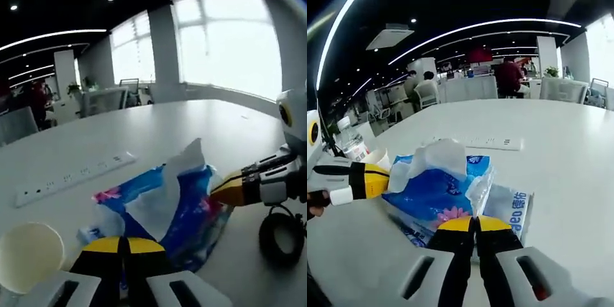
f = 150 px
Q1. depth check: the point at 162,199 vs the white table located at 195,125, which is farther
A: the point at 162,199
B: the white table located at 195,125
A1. B

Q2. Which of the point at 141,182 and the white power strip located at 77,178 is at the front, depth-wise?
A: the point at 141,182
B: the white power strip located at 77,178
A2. A

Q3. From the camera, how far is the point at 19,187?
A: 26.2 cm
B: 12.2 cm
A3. A

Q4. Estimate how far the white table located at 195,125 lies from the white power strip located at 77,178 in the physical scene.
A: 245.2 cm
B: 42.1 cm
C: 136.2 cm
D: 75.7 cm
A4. B

